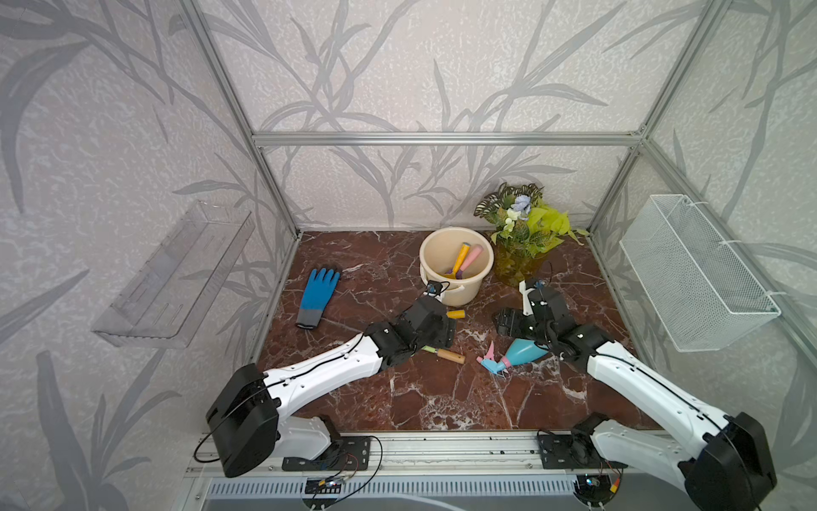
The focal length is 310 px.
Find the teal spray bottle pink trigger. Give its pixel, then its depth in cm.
(522, 350), 85.6 cm
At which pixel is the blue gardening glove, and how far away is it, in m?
(318, 289), 1.045 m
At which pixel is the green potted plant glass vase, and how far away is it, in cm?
(526, 228), 93.8 cm
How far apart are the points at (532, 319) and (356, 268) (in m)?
0.648
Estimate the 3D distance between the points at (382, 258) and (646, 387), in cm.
86.1
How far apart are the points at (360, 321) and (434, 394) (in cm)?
31.4
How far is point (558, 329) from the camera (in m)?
0.614
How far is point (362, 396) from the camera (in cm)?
83.6
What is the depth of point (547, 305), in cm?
61.7
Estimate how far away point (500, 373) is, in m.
0.870
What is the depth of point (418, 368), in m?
0.889
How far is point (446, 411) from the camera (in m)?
0.813
